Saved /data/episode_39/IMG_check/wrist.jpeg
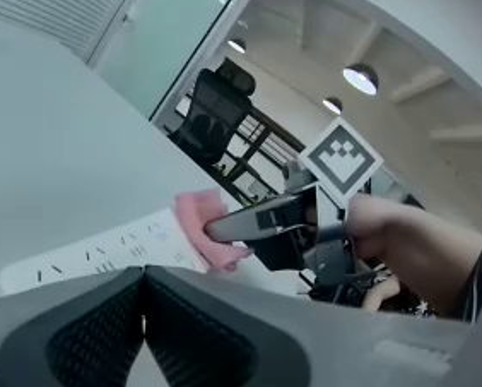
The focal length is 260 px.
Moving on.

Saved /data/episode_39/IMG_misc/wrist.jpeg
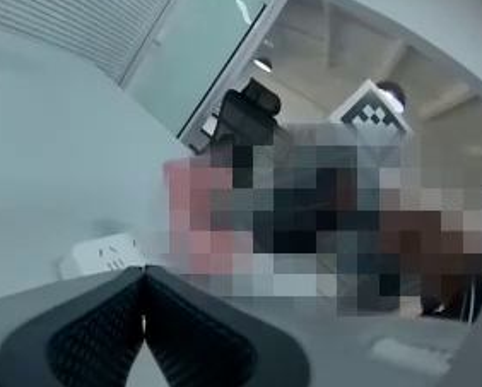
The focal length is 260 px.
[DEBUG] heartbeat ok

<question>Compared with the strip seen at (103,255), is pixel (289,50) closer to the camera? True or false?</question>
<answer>False.</answer>
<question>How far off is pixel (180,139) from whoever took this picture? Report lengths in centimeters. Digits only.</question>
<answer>211</answer>
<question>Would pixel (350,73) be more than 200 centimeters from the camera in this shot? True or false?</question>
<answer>True.</answer>
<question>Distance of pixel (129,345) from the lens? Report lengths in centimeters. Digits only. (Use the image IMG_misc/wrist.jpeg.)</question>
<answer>10</answer>
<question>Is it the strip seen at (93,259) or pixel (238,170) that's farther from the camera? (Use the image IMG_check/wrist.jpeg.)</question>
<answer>pixel (238,170)</answer>
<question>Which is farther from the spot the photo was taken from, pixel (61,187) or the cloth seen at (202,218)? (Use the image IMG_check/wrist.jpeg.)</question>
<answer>cloth seen at (202,218)</answer>
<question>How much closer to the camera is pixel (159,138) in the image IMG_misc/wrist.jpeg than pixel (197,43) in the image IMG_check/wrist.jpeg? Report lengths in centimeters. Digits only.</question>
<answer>119</answer>
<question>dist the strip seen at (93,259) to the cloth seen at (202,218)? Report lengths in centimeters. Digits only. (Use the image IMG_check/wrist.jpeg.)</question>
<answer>15</answer>
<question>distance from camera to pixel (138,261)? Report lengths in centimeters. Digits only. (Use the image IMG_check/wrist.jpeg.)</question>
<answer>20</answer>
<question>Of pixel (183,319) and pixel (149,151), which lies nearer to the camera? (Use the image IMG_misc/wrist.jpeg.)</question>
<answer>pixel (183,319)</answer>
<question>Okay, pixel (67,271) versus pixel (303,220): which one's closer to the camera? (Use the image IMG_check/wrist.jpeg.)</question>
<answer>pixel (67,271)</answer>
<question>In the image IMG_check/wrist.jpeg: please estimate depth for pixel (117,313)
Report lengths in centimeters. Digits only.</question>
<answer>8</answer>
